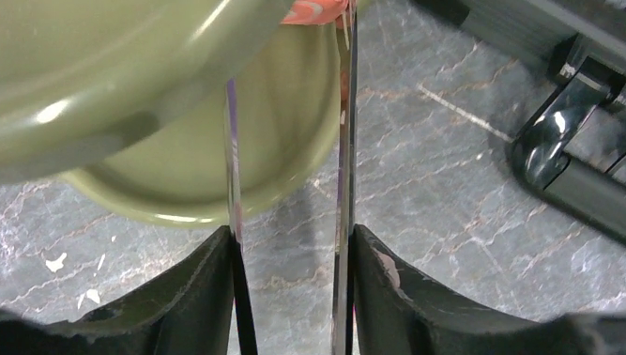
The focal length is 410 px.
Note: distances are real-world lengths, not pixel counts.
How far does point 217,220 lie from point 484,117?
0.151 meters

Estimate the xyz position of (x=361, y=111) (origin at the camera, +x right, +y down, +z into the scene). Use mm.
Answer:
(26, -35, 218)

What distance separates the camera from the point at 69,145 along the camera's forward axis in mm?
63

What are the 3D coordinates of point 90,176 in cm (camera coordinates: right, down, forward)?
(-10.6, -0.1, 18.9)

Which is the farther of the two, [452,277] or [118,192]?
[452,277]

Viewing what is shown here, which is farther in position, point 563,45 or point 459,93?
point 459,93

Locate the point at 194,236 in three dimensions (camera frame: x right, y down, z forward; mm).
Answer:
(-61, 30, 205)

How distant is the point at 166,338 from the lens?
65mm

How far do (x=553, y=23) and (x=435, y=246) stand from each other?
11.6cm

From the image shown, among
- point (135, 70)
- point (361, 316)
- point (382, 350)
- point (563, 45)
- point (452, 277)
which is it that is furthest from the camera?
point (452, 277)

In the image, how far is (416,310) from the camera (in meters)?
0.074

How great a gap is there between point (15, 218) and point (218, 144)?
11.0 centimetres

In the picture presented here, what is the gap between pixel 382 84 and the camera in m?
0.220

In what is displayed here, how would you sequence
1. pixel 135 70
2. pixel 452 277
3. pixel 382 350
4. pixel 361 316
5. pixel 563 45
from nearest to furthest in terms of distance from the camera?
pixel 135 70
pixel 382 350
pixel 361 316
pixel 563 45
pixel 452 277

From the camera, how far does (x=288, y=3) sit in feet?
0.238

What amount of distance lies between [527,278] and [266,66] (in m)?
0.178

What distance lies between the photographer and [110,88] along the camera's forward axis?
60 mm

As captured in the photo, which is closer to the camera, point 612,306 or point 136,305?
point 136,305

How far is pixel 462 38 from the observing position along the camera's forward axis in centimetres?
22.5

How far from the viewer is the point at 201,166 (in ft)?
0.665

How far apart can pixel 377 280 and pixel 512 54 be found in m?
0.171

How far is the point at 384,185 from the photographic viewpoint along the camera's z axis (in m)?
0.216
